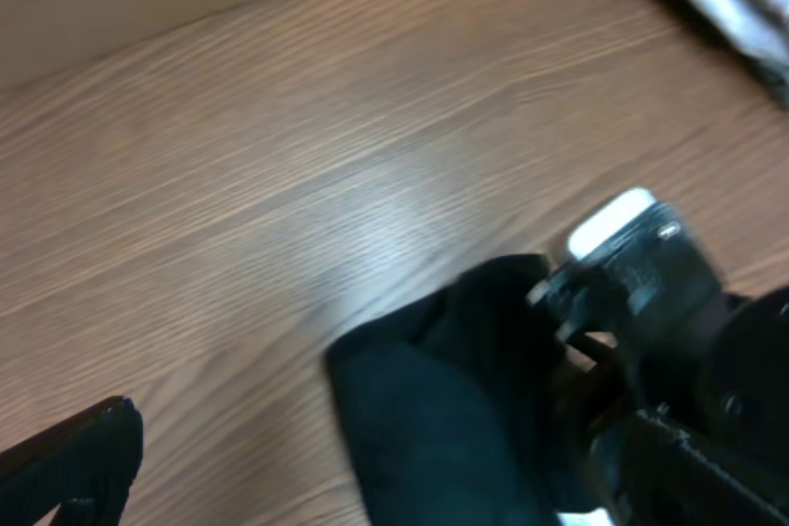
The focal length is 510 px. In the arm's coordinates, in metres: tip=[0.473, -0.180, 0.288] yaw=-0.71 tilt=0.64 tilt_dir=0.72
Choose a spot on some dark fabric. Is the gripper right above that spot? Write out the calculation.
Dark fabric: at (440, 368)
Where the gripper would land: (344, 362)
Offset right in the image ≈ 0.069 m
Offset up in the image ≈ -0.003 m
Image right, in the arm's axes = (cos(yaw), sin(yaw)) = (cos(-0.71), sin(-0.71)) = (0.758, -0.652)
Image up, in the arm's axes = (-sin(yaw), cos(yaw)) = (0.652, 0.758)
Move = offset right · image right + offset up · image up = 0.069 · (0.758, -0.652) + (-0.003) · (0.652, 0.758) = (0.050, -0.047) m
Target = tip + move = (0.473, -0.180) + (0.050, -0.047) = (0.523, -0.227) m
Distance to move = √(0.050² + (-0.047)²) = 0.069 m
Lined up (within 0.02 m)? 0.069 ≥ 0.02, so no
